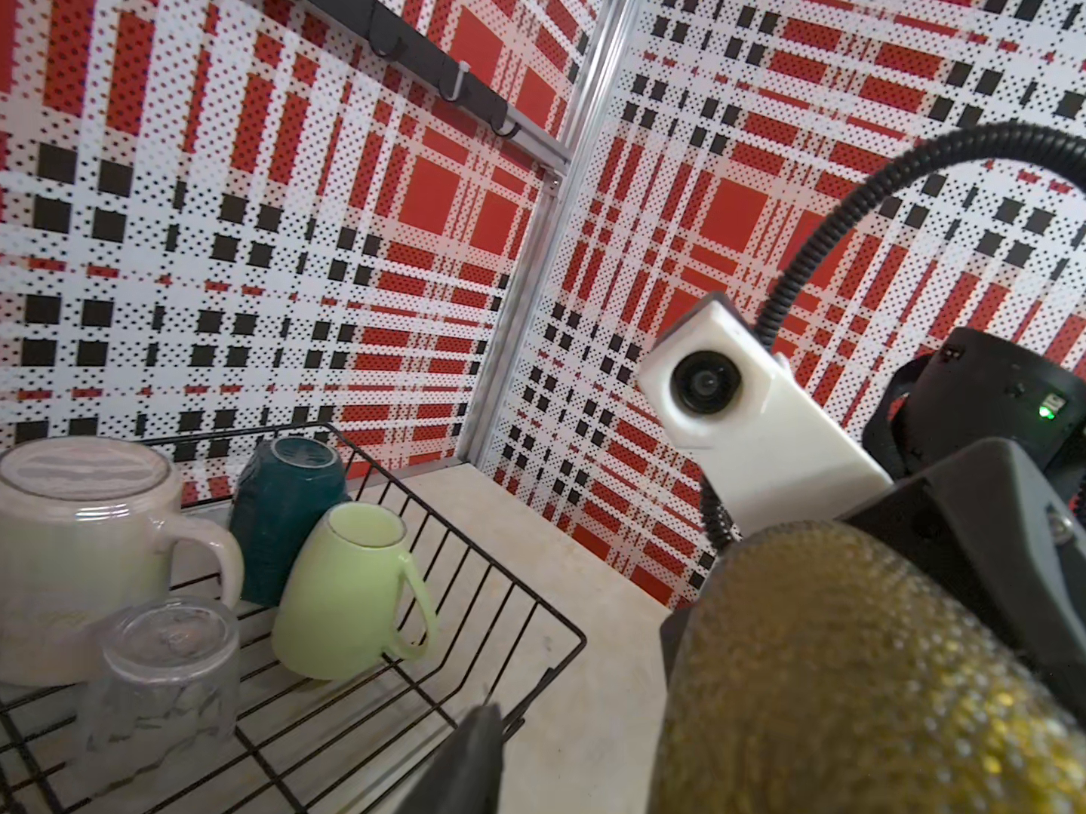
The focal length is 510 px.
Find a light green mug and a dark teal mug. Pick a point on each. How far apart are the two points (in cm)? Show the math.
Light green mug: at (333, 630), depth ≈ 36.7 cm
Dark teal mug: at (293, 479), depth ≈ 38.8 cm
Gap across the image ≈ 10.9 cm
Depth gap = 38.8 − 36.7 = 2.1 cm
Straight-line distance = √(gap across the image² + depth gap²) = √(10.9² + 2.1²) = 11.1 cm
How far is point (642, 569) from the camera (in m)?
0.782
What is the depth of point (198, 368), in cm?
48.9
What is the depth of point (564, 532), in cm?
75.2
